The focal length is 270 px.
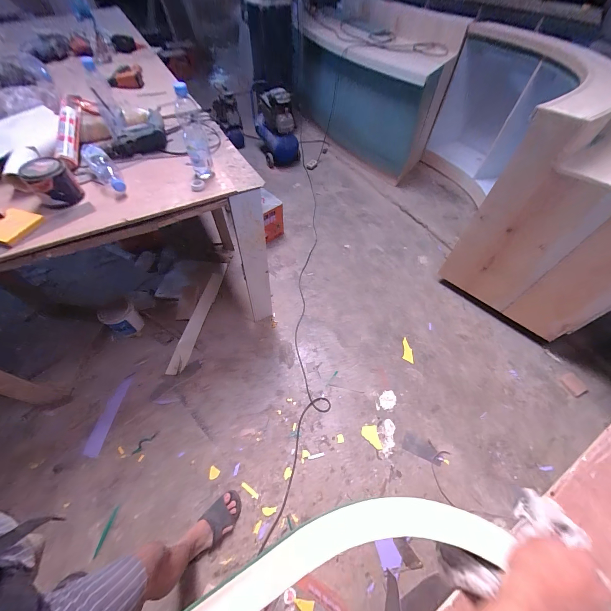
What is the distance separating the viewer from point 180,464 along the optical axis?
115.4 centimetres

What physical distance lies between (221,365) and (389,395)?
881mm

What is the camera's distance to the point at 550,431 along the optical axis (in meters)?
1.247

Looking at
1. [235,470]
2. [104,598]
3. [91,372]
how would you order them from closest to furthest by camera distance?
[104,598] → [235,470] → [91,372]

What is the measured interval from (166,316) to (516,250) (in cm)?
188.8

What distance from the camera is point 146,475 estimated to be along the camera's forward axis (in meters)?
1.129

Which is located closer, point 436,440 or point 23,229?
point 23,229

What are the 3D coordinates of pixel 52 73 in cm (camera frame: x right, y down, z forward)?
(-121.7, -111.3, 127.6)

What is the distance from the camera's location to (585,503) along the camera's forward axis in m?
0.405

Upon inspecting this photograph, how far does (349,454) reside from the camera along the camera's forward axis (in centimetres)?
120.0

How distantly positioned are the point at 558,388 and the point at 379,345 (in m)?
0.919

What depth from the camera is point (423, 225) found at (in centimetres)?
213.2

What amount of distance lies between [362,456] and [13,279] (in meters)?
2.025

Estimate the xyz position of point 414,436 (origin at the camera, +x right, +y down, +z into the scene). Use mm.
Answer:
(512, 617, 1245)

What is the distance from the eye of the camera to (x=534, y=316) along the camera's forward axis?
1415 millimetres

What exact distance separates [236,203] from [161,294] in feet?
3.357

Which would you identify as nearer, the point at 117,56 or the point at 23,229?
the point at 23,229

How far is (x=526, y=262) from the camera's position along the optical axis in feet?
4.219

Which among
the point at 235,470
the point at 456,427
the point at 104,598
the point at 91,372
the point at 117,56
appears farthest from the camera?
the point at 117,56

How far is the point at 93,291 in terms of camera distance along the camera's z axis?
1.610 meters

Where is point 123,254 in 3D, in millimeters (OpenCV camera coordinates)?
(-1145, -322, 1670)

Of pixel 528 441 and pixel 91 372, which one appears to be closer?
pixel 528 441

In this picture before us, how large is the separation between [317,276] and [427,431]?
1073 mm
